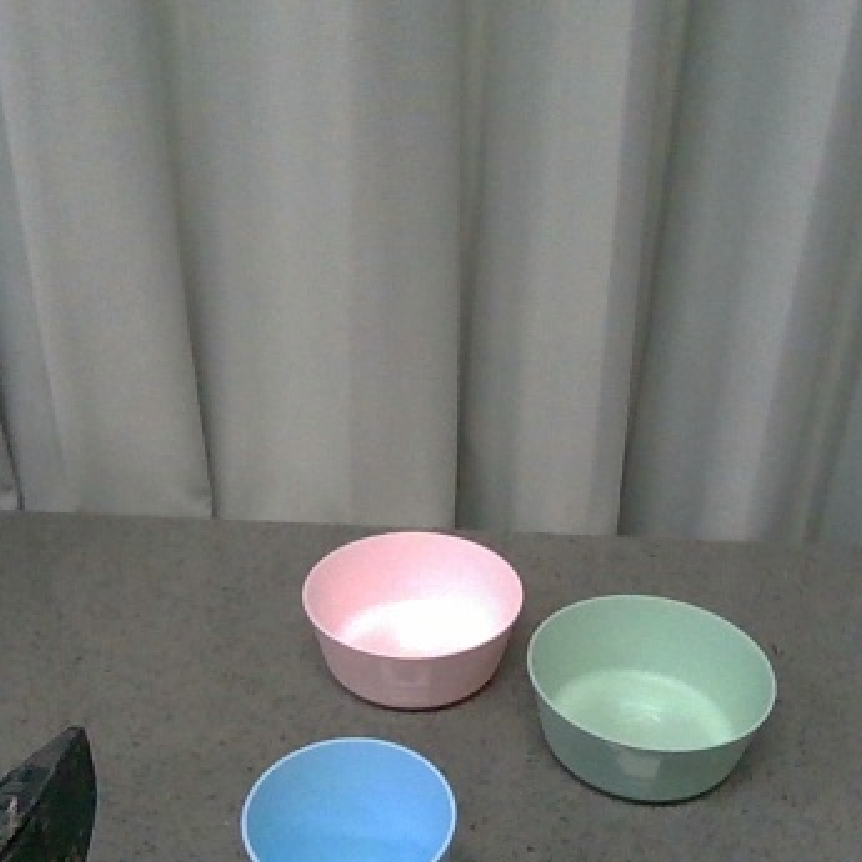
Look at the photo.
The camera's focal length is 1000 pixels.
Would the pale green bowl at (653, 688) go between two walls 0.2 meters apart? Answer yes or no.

Yes.

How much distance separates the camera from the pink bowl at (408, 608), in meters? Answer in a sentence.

I'd say 0.605 meters.

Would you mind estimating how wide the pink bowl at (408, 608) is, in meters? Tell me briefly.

Around 0.114 meters across.

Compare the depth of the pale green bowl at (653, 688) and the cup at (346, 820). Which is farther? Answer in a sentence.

The pale green bowl is deeper.

